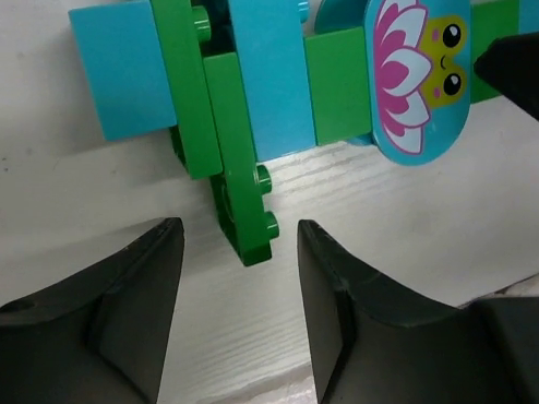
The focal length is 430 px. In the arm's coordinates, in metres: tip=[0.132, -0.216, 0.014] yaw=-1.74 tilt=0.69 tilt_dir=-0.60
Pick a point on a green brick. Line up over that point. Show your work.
Green brick: pixel (338, 70)
Where the gripper would land: (245, 227)
Gap right in the picture ≈ 0.022 m
Gap up in the picture ≈ 0.054 m
Picture right, in the arm's axes = (cos(yaw), sin(yaw)) = (cos(-1.74), sin(-1.74)) = (-0.168, -0.986)
Picture up, in the arm's axes = (-sin(yaw), cos(yaw)) = (0.986, -0.168)
Move = gap right × picture right + gap up × picture up = 0.022 × (-0.168, -0.986) + 0.054 × (0.986, -0.168) = (0.050, -0.031) m
New position = tip + move = (0.132, -0.216) + (0.050, -0.031) = (0.182, -0.247) m
Length of the move = √(0.050² + (-0.031)²) = 0.059 m
Lined up already (within 0.02 m)? 0.059 ≥ 0.02, so no
